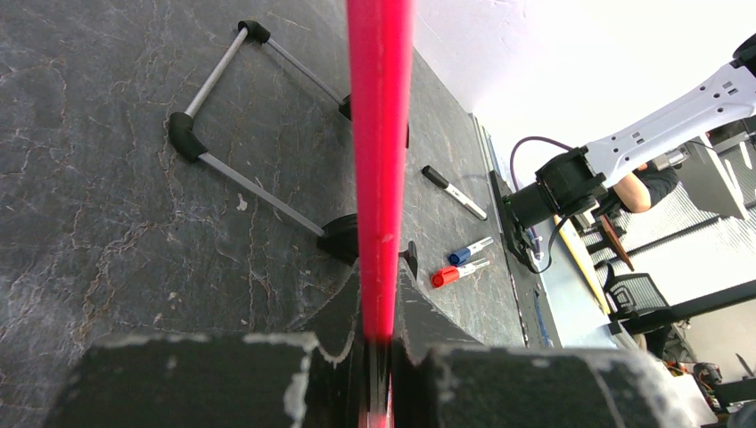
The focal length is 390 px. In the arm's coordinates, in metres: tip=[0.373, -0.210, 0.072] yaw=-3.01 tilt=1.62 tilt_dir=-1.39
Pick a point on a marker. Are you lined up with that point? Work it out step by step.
Marker: pixel (431, 174)
Spot straight below the gripper: (274, 325)
Error right in the picture: about 0.159 m
Error up in the picture: about 0.246 m
Picture right, in the arm's axes = (cos(yaw), sin(yaw)) = (cos(-3.01), sin(-3.01)) = (-0.991, -0.131)
Picture up, in the arm's axes = (-sin(yaw), cos(yaw)) = (0.131, -0.991)
Move = error right * picture right + error up * picture up = 0.159 * (-0.991, -0.131) + 0.246 * (0.131, -0.991) = (-0.125, -0.265) m
Target = tip + move = (0.373, -0.210) + (-0.125, -0.265) = (0.248, -0.475) m
Length of the move = sqrt((-0.125)^2 + (-0.265)^2) = 0.293 m
Lined up (within 0.02 m)? 0.293 >= 0.02, so no
